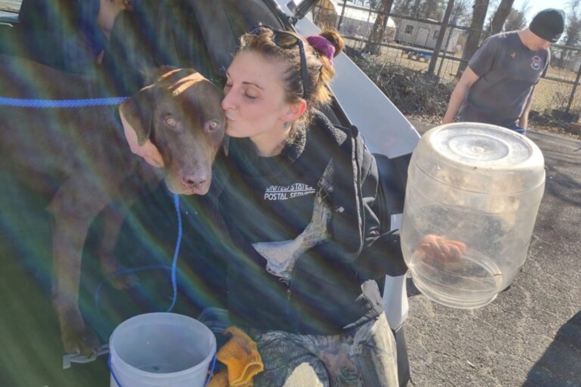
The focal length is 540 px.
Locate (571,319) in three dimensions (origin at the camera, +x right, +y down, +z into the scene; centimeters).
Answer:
(213, 95, 412)

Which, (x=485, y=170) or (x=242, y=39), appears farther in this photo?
(x=242, y=39)

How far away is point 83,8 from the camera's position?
241 centimetres

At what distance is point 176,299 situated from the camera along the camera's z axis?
2.46m

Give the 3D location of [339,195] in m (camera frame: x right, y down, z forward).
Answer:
(0.19, 0.01, 2.11)

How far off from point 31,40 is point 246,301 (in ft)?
4.97

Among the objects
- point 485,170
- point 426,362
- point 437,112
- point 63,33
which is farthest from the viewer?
point 437,112

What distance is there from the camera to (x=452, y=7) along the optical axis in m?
13.2

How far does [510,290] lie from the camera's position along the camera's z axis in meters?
4.49

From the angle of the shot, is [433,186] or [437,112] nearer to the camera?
[433,186]

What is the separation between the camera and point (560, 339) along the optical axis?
3.83 meters

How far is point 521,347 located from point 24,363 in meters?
3.02

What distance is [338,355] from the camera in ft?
7.12

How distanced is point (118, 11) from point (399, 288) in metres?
1.86

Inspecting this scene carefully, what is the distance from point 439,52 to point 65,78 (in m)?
12.3

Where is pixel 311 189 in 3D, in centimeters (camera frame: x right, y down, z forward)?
(8, -1, 213)

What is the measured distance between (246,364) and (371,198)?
33.0 inches

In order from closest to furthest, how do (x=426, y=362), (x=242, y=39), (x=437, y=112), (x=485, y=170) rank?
(x=485, y=170)
(x=242, y=39)
(x=426, y=362)
(x=437, y=112)

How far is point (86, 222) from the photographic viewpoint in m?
2.21

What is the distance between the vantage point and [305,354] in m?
2.12

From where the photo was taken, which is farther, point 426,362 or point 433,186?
point 426,362

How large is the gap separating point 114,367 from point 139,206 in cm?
97

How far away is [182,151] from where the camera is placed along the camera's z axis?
174cm
